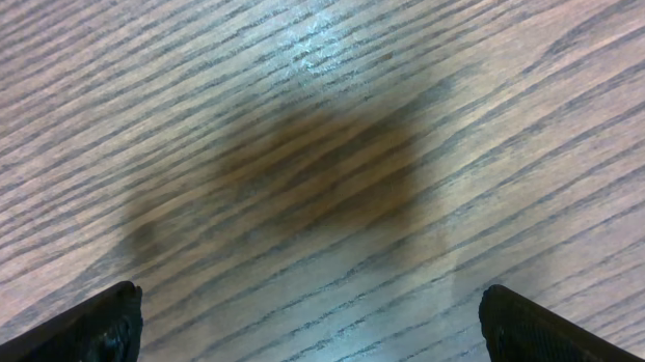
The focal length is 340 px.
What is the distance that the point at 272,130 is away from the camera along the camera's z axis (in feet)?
0.347

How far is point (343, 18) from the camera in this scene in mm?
100

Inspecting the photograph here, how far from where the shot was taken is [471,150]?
0.353 feet

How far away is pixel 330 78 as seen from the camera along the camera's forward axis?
103 mm

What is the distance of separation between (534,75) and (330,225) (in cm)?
7.9

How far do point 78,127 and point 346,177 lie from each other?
8.7 cm

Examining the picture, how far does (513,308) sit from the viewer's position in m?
0.083

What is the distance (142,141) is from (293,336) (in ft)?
0.272

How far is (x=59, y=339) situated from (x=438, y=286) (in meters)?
0.104

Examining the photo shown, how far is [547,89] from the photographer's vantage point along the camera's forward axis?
0.343 feet

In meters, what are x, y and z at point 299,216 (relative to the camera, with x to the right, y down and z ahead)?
(-0.007, 0.012, 0.111)

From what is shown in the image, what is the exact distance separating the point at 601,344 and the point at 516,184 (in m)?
0.055

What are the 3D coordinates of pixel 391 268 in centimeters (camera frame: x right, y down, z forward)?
(2.3, 3.0, 11.4)

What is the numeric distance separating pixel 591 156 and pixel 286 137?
9.9 centimetres

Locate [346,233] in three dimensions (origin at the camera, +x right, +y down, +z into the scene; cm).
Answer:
(0.8, 1.8, 11.2)

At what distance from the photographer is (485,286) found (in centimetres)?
11.6

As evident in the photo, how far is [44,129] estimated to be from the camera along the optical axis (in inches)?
4.13

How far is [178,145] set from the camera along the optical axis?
0.349 ft
